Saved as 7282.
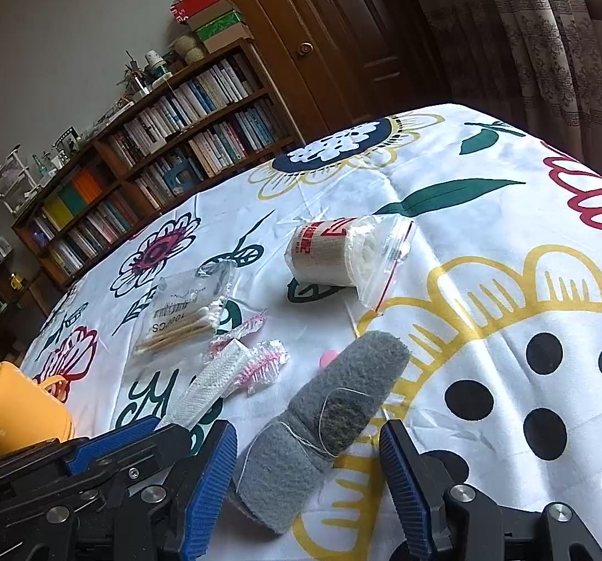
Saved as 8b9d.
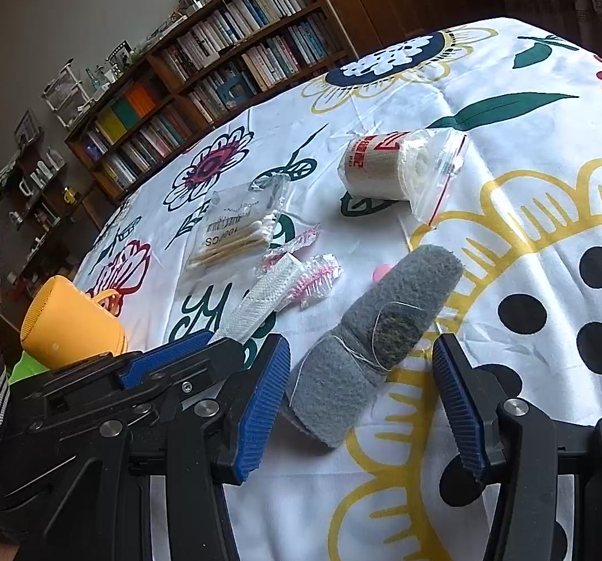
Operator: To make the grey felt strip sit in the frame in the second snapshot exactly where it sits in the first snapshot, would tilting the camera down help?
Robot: no
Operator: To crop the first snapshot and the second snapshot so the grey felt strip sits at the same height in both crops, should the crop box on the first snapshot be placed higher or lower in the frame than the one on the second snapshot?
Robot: lower
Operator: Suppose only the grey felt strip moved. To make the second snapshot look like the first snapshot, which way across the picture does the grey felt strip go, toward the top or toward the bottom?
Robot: toward the bottom
